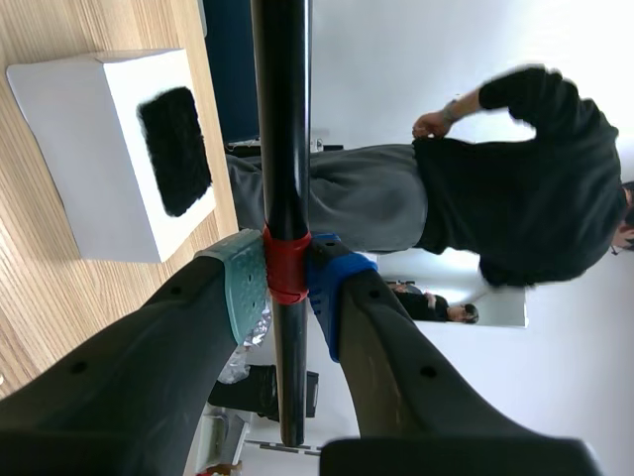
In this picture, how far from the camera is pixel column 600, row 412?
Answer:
2.211 m
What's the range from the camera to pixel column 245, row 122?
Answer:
0.663 m
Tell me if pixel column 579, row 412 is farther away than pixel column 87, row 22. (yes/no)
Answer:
Yes
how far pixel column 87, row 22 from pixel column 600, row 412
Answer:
2.874 m
